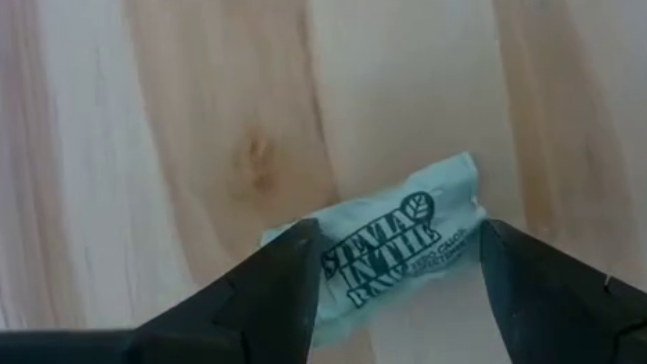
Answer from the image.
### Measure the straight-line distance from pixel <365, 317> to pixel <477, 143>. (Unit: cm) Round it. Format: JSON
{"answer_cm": 5}

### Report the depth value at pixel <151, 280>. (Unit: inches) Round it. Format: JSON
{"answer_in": 4}

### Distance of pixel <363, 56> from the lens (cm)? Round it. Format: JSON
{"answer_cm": 11}

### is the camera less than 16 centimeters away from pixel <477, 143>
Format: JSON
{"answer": true}

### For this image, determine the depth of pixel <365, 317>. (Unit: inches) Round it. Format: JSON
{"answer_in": 4}

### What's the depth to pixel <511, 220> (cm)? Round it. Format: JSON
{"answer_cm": 11}

